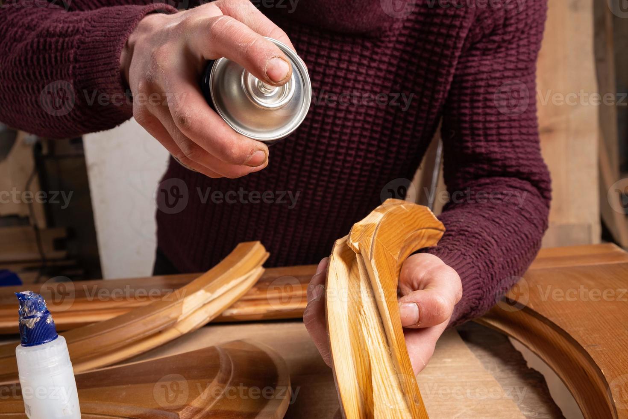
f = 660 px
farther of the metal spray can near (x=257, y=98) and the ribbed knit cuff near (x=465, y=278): ribbed knit cuff
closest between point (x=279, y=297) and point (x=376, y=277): point (x=376, y=277)
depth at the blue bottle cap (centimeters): 40.3
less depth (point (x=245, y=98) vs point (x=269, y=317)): point (x=245, y=98)
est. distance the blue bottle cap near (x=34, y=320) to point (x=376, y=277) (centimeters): 20.9
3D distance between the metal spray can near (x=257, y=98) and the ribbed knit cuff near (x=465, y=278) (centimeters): 22.3
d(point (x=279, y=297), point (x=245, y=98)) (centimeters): 24.1
